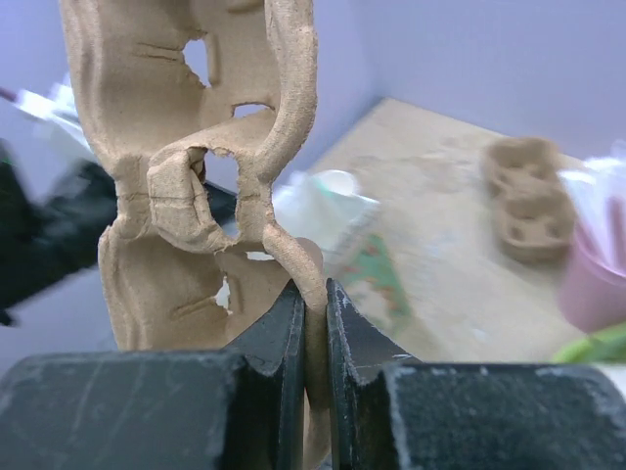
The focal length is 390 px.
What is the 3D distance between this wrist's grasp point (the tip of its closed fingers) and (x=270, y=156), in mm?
61

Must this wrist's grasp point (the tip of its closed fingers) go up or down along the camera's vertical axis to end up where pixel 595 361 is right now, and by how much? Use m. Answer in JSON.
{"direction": "down", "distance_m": 0.108}

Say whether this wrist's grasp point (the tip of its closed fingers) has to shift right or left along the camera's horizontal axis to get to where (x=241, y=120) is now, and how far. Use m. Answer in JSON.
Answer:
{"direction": "left", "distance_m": 0.028}

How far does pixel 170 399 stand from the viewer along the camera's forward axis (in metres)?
0.031

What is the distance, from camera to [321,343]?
11.6cm

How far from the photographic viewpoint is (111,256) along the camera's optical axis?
0.141 m

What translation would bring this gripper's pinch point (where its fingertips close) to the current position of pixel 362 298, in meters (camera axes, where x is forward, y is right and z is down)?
(0.311, 0.051, 0.050)

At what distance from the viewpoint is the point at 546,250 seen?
506 mm

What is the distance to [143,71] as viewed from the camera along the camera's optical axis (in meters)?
0.144

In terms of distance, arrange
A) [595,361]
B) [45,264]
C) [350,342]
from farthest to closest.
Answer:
[595,361], [45,264], [350,342]

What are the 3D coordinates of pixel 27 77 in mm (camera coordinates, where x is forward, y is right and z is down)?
(496, -382, -213)

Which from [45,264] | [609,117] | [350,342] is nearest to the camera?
[350,342]

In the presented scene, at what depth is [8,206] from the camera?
9.10 inches

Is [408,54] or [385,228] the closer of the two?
[385,228]

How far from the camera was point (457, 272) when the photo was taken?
603mm

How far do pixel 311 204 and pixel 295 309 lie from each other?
352mm

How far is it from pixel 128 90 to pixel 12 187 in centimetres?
14.6

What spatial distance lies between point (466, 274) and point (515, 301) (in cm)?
8.0

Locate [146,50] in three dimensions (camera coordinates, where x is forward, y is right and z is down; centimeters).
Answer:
(14.2, -6.5, -7.1)

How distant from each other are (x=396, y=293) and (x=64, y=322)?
599 millimetres

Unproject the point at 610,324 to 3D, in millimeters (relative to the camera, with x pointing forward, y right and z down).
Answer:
(457, 349, 100)

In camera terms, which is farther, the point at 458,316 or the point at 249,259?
the point at 458,316

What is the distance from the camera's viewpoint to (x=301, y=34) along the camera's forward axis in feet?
0.318

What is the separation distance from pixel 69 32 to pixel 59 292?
66.5cm

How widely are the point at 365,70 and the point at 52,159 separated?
644 mm

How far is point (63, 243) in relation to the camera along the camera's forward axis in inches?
10.78
